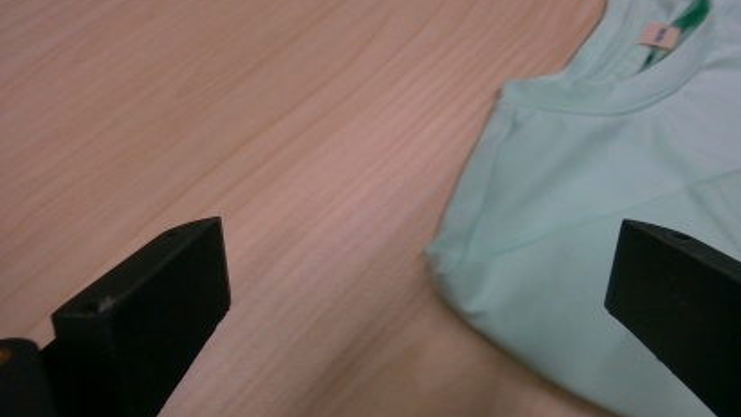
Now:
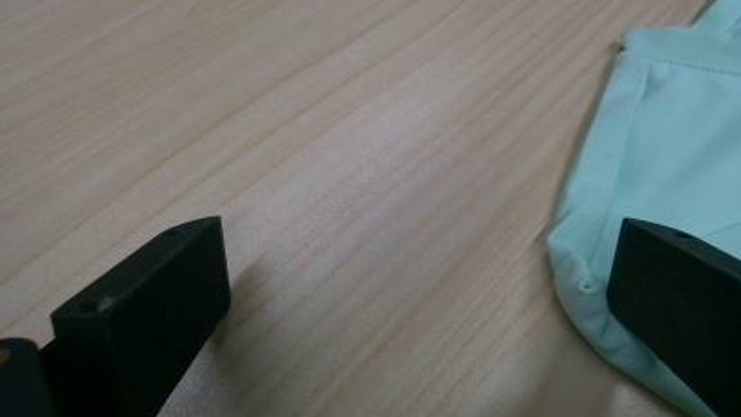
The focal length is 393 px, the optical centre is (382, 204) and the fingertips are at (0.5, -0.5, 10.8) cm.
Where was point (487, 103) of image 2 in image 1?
[396, 148]
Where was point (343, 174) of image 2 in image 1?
[287, 211]
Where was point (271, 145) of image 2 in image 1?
[236, 193]
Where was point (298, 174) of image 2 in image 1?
[255, 213]
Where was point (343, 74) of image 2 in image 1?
[290, 134]
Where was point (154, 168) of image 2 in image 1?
[154, 217]
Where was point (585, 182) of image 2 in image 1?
[458, 207]
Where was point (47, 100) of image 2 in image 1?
[78, 173]
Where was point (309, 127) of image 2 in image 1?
[263, 177]
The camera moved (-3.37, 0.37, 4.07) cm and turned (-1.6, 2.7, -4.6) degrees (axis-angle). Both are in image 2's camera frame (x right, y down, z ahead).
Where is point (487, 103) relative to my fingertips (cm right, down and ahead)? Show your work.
In image 1: (396, 148)
Lens distortion: small
With the camera's turn undone = (396, 148) rotated by (1.6, -2.7, 4.6) degrees = (382, 137)
Parallax in x = 382 - 487 = -105 px
Pixels from centre = 382 - 382 = 0 px
Depth = (focal length × move right - pixels from centre × move ahead) / parallax = (393 × (-3.37) - 0 × 4.07) / (-105) = (-1324.41 - 0) / (-105) = -1324.41 / (-105) = 12.6 cm
Right of the camera = (x - centre x) × depth / focal length = (487 - 382) × 12.6 / 393 = 3.4 cm
Down from the camera = (y - centre y) × depth / focal length = (103 - 204) × 12.6 / 393 = -3.2 cm
Offset = (right, down, depth) - fingertips = (3.4, -3.2, 12.6) - (0.5, -0.5, 10.8) = (2.9, -2.7, 1.8) cm
Between the fingers? no
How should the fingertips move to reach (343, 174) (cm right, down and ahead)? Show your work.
In image 1: (287, 211)
Lens distortion: small
With the camera's turn undone = (287, 211) rotated by (1.6, -2.7, 4.6) degrees = (267, 192)
Parallax in x = 267 - 343 = -76 px
Pixels from centre = 267 - 382 = -115 px
Depth = (focal length × move right - pixels from centre × move ahead) / parallax = (393 × (-3.37) - (-115) × 4.07) / (-76) = (-1324.41 - (-468.05)) / (-76) = -856.36 / (-76) = 11.3 cm
Right of the camera = (x - centre x) × depth / focal length = (343 - 382) × 11.3 / 393 = -1.1 cm
Down from the camera = (y - centre y) × depth / focal length = (174 - 204) × 11.3 / 393 = -0.9 cm
Offset = (right, down, depth) - fingertips = (-1.1, -0.9, 11.3) - (0.5, -0.5, 10.8) = (-1.6, -0.4, 0.5) cm
Between the fingers? maybe
